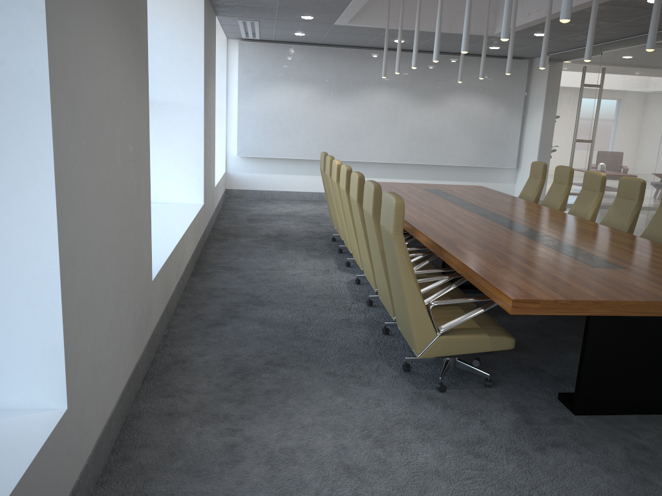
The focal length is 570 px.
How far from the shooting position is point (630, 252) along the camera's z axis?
5016 mm

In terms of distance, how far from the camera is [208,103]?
867cm

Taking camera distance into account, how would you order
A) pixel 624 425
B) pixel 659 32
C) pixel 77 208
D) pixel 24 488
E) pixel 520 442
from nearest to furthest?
1. pixel 24 488
2. pixel 77 208
3. pixel 520 442
4. pixel 624 425
5. pixel 659 32

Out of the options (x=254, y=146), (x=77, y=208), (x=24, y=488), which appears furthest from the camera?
(x=254, y=146)

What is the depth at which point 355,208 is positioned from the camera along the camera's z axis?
5685mm

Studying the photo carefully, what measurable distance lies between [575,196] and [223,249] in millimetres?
7149

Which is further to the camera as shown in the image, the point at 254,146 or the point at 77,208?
the point at 254,146

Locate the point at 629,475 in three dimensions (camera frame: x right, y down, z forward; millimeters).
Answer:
(1708, 1305, 3283)

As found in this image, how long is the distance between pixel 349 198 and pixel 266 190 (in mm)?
7326

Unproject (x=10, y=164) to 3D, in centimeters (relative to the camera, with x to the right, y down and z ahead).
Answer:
(-127, -33, 227)

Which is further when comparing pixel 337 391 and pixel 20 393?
pixel 337 391

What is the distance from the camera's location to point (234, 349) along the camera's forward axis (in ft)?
15.6

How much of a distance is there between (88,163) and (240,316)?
9.85 feet

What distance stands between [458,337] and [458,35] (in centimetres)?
790

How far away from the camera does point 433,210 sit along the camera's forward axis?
6.90 metres

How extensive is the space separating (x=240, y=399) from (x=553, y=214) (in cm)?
485

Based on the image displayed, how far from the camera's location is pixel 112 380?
130 inches

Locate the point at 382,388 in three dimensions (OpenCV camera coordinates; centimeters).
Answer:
(38, 103, 420)

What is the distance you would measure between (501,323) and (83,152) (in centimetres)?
434

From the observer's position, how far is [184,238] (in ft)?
20.7

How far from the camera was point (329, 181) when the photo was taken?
309 inches

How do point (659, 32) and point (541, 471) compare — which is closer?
point (541, 471)

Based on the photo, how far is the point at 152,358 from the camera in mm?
4475
